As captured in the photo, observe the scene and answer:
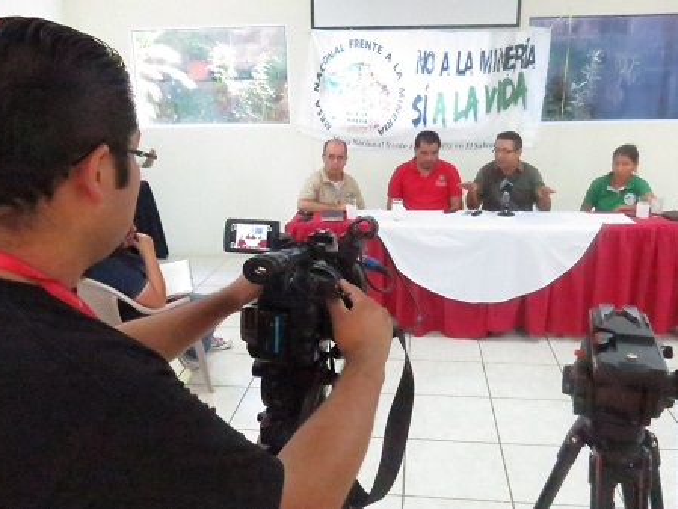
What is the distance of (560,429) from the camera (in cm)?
225

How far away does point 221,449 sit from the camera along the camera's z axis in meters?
0.52

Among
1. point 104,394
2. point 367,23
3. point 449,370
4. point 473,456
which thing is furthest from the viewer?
point 367,23

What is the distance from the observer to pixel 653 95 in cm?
440

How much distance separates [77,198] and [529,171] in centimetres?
361

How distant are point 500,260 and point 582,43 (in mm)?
2323

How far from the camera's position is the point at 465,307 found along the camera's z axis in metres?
3.12

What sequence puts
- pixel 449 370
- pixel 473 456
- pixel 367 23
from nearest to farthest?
pixel 473 456 < pixel 449 370 < pixel 367 23

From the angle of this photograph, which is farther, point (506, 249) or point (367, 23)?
point (367, 23)

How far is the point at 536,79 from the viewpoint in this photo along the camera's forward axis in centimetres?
436

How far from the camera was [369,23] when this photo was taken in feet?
14.4

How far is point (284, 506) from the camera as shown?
553mm

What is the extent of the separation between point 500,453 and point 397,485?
1.41ft

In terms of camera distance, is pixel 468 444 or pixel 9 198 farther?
pixel 468 444

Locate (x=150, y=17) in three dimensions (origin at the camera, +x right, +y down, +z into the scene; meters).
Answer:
(-1.50, -1.88, 4.60)

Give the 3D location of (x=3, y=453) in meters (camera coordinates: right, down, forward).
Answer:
(-0.27, 0.16, 0.47)

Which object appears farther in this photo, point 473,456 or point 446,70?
point 446,70

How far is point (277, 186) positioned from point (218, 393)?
252cm

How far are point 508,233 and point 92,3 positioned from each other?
3.77m

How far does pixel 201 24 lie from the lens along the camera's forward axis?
458 cm

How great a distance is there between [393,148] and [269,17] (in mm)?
1405

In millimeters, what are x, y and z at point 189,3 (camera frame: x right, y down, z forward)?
(-1172, -1965, 4549)

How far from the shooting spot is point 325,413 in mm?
659
